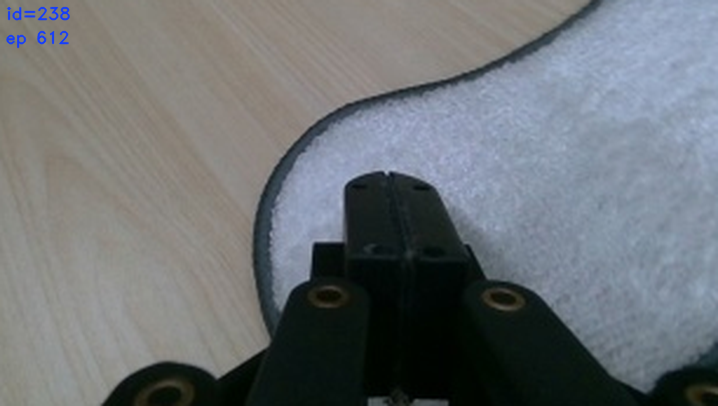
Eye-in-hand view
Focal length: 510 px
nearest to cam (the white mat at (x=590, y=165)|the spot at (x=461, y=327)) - the spot at (x=461, y=327)
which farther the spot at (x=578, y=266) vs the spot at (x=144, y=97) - the spot at (x=144, y=97)
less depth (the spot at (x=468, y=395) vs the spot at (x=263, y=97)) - the spot at (x=468, y=395)
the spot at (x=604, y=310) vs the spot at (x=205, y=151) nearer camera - the spot at (x=604, y=310)
